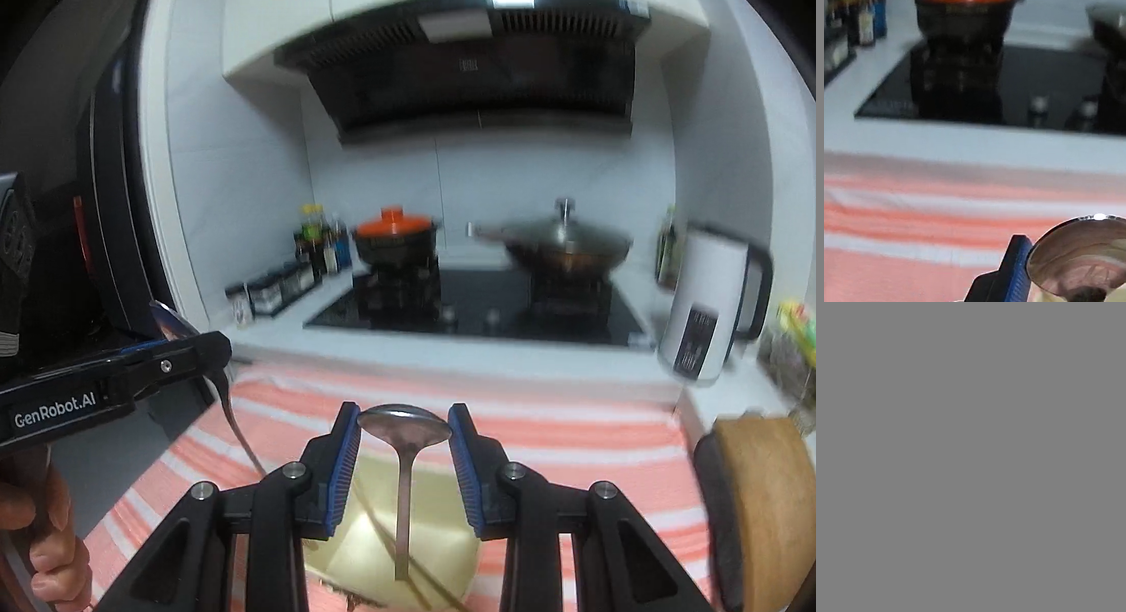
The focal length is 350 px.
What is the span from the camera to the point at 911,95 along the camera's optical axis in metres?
0.656

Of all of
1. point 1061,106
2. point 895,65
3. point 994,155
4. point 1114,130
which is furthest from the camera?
point 895,65

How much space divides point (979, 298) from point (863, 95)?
2.105ft

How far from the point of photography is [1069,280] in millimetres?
107

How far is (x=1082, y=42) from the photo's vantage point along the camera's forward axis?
918 mm

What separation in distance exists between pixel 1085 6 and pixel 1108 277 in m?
0.942

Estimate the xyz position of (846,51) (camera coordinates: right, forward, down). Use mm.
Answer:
(-338, 812, -241)

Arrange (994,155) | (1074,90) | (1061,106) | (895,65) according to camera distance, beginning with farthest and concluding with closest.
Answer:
(895,65) > (1074,90) > (1061,106) > (994,155)

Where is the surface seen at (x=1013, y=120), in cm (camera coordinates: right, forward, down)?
(6.4, 59.1, -5.2)

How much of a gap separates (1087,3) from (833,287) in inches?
35.68

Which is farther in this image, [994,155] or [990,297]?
[994,155]

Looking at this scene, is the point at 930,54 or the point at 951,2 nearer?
the point at 951,2

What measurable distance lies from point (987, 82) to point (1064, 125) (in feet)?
0.653

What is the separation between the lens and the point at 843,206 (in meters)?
0.489

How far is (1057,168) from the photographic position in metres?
0.489

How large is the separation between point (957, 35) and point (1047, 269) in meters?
0.619

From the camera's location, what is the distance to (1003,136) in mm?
552

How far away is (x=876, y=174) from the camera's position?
1.713 feet

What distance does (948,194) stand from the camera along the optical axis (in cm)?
49.5

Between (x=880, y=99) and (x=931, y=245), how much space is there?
324 millimetres

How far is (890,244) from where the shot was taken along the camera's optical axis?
44.4cm

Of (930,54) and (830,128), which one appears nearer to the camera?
(830,128)

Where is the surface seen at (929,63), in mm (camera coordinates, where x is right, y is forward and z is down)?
(-99, 690, -175)
